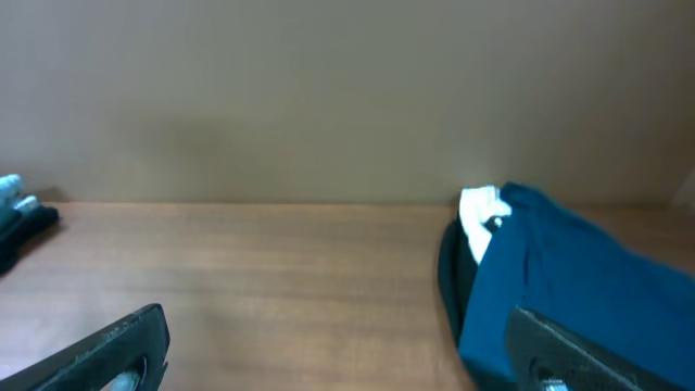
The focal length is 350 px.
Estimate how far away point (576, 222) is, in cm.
49.5
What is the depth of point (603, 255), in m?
0.43
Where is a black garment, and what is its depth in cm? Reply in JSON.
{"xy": [457, 267], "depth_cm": 47.0}
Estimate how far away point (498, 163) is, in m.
0.58
